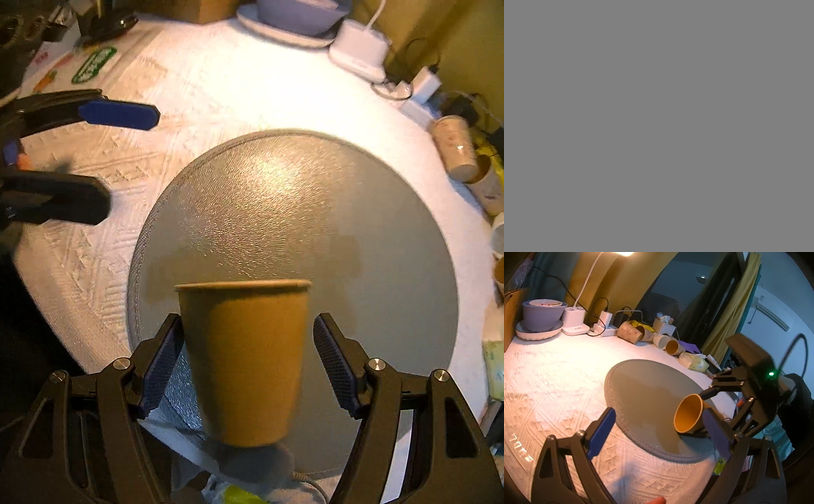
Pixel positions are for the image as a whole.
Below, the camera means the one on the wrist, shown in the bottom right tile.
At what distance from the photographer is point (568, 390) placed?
0.491 feet

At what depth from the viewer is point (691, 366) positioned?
49.2 centimetres

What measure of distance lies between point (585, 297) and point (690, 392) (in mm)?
479

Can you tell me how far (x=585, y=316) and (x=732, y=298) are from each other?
133.7 cm

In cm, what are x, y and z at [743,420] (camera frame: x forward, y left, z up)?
(13.2, -12.3, -6.3)

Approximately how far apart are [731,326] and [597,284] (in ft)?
4.273

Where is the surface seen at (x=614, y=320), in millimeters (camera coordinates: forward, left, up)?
(439, 188, 244)

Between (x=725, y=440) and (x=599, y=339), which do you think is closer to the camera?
(x=725, y=440)

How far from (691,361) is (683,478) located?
1.417 feet

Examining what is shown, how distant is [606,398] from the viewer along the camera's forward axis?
0.595ft

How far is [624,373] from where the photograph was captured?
267 mm

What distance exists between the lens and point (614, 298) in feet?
1.224

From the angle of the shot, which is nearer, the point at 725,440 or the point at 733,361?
the point at 725,440

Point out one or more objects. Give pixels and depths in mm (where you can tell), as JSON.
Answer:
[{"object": "cup", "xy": [689, 413], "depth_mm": 208}, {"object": "white textured tablecloth", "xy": [552, 372]}, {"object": "plate", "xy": [539, 335]}, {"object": "tissue pack", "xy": [695, 362], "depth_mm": 488}]

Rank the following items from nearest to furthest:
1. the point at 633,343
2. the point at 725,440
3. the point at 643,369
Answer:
the point at 725,440, the point at 643,369, the point at 633,343

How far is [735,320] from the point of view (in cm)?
100.8

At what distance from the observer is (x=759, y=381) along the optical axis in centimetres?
10.2

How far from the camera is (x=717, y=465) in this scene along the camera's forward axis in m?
0.157
